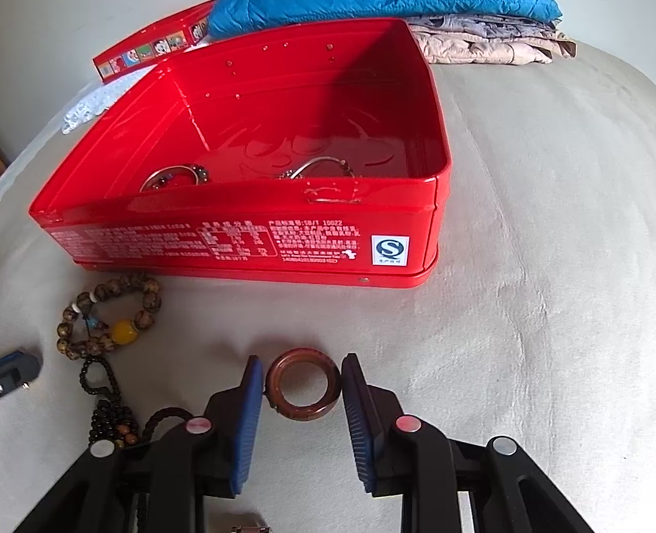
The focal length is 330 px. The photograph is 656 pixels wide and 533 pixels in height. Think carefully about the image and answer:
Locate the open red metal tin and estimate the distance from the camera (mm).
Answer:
[249, 238], 138 mm

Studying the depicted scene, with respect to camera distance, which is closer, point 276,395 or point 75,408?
point 276,395

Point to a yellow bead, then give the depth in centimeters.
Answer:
(124, 332), 15.1 centimeters

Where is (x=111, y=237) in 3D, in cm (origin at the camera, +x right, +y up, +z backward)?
(-12.0, 1.8, -15.1)

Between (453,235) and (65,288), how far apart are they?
273 mm

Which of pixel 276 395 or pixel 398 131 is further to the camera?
pixel 398 131

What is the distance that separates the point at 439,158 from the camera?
4.66 inches

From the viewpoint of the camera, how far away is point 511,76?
0.899ft

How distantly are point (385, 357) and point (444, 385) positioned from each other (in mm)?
29

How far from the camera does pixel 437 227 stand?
5.03 inches

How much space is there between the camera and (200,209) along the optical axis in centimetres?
12.6

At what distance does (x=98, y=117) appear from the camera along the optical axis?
0.40 meters

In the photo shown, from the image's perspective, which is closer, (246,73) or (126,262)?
(126,262)

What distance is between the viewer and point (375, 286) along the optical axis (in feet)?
0.52

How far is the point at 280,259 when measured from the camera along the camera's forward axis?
0.15m

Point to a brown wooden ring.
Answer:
[302,389]

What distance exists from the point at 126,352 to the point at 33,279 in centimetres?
16.4

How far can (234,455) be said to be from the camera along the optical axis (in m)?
0.07

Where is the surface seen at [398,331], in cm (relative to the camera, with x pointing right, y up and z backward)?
(3.2, -2.9, -14.3)

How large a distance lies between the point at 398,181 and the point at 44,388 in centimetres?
24.3
